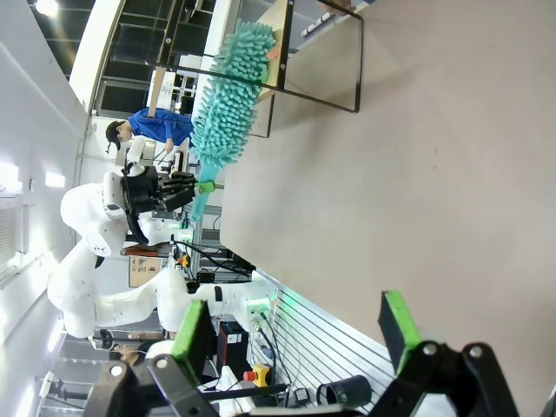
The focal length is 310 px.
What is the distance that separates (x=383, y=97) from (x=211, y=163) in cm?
33.7

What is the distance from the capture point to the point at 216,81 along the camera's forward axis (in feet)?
1.68

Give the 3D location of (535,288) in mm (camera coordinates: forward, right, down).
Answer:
(231, 259, 75)

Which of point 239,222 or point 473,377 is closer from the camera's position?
point 473,377

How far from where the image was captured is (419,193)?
39.3cm

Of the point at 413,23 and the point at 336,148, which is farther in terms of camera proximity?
the point at 336,148

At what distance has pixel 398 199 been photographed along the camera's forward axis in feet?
1.41

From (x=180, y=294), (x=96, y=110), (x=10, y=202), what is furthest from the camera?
(x=96, y=110)

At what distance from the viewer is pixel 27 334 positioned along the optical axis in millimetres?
2621

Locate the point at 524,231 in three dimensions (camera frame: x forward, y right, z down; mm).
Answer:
(251, 253, 17)

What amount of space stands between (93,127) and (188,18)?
8.583ft

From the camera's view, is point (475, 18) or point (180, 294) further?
point (180, 294)

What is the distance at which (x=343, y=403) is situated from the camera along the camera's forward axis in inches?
22.54

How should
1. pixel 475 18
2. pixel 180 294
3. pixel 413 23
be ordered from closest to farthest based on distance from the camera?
1. pixel 475 18
2. pixel 413 23
3. pixel 180 294

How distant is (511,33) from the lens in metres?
0.25

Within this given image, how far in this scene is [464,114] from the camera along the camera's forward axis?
1.068ft

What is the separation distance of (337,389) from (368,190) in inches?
16.93

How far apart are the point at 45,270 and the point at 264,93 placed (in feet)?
14.39

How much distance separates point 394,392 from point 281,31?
51.7 cm

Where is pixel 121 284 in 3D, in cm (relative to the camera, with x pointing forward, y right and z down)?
(480.1, -270.4, 119.7)

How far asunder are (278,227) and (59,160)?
4544mm

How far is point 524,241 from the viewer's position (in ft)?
0.82

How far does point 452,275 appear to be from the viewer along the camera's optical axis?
0.33 meters
